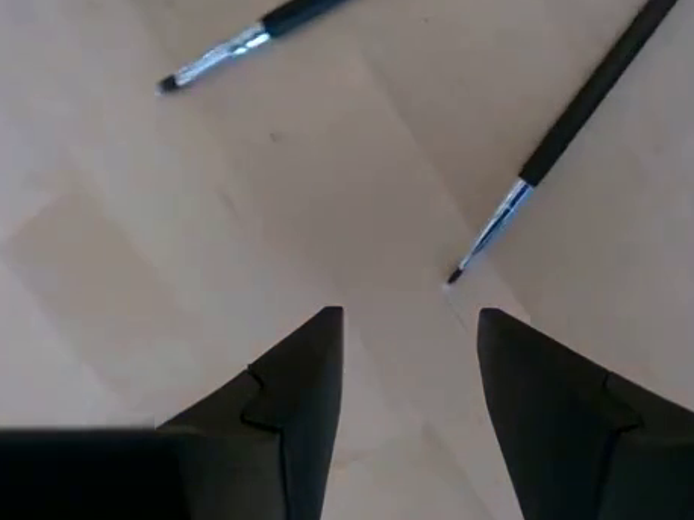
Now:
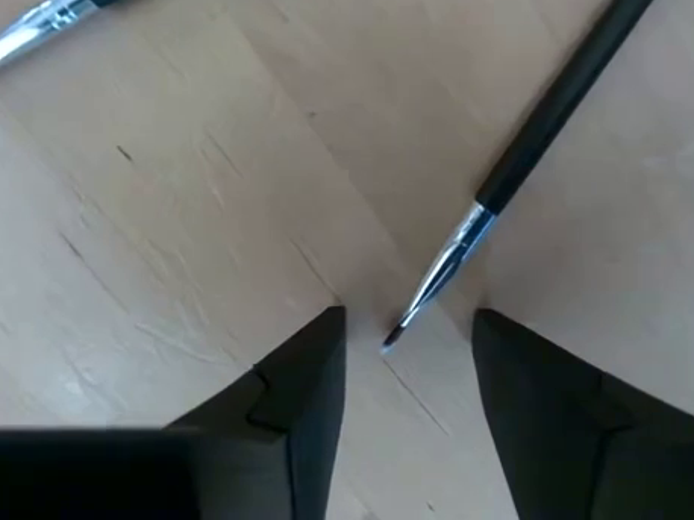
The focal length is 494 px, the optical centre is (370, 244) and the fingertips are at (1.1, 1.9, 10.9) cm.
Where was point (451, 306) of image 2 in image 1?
[496, 256]
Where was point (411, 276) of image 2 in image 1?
[469, 232]
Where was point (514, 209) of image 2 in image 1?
[548, 185]
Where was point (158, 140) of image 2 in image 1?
[294, 129]
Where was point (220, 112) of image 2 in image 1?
[337, 112]
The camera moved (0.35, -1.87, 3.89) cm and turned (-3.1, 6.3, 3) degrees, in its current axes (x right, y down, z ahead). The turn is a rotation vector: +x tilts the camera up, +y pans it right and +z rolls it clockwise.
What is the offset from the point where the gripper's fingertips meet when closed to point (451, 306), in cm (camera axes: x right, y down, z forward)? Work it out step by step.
Same point in image 1: (496, 256)
Lens distortion: small
With the camera's turn undone = (496, 256) rotated by (3.1, -6.3, -3) degrees = (439, 224)
Disparity in y = 224 - 306 = -82 px
Pixels from centre = 224 - 244 = -20 px
Depth = (focal length · move down - pixels from centre · move ahead) / disparity = (494 · (-1.87) - (-20) · 3.89) / (-82) = (-923.78 - (-77.8)) / (-82) = -845.98 / (-82) = 10.3 cm
Right of the camera = (x - centre x) · depth / focal length = (451 - 370) · 10.3 / 494 = 1.7 cm
Down from the camera = (y - centre y) · depth / focal length = (306 - 244) · 10.3 / 494 = 1.3 cm
From the fingertips = (right, down, depth) - fingertips = (1.7, 1.3, 10.3) - (1.1, 1.9, 10.9) = (0.6, -0.6, -0.6) cm
Would the fingertips close on that exact spot? yes
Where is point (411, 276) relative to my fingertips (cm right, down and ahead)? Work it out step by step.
Same point in image 1: (469, 232)
Lens distortion: small
With the camera's turn undone = (469, 232) rotated by (3.1, -6.3, -3) degrees = (412, 202)
Disparity in y = 202 - 276 = -74 px
Pixels from centre = 202 - 244 = -42 px
Depth = (focal length · move down - pixels from centre · move ahead) / disparity = (494 · (-1.87) - (-42) · 3.89) / (-74) = (-923.78 - (-163.38)) / (-74) = -760.4 / (-74) = 10.3 cm
Right of the camera = (x - centre x) · depth / focal length = (411 - 370) · 10.3 / 494 = 0.9 cm
Down from the camera = (y - centre y) · depth / focal length = (276 - 244) · 10.3 / 494 = 0.7 cm
From the fingertips = (right, down, depth) - fingertips = (0.9, 0.7, 10.3) - (1.1, 1.9, 10.9) = (-0.2, -1.2, -0.6) cm
Would the fingertips close on that exact spot? maybe
